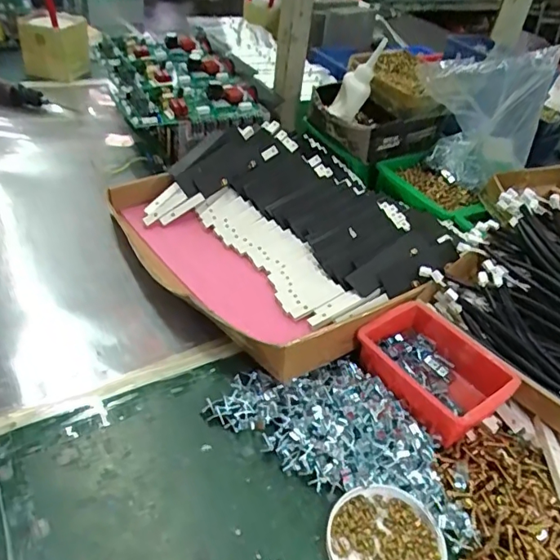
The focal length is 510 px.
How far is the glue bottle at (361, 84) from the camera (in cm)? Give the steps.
Endpoints: (384, 37), (341, 119)
Real size: about 15.0 cm
Size in pixels = sqrt((384 - 341)^2 + (119 - 37)^2) = 93 px
Depth = focal length * real size / size in pixels = 510 * 15.0 / 93 = 82.3 cm
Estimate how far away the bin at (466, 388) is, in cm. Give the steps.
Endpoints: (384, 313), (488, 417)
Real size: about 15.8 cm
Size in pixels = sqrt((488 - 384)^2 + (417 - 313)^2) = 147 px
Depth = focal length * real size / size in pixels = 510 * 15.8 / 147 = 54.8 cm
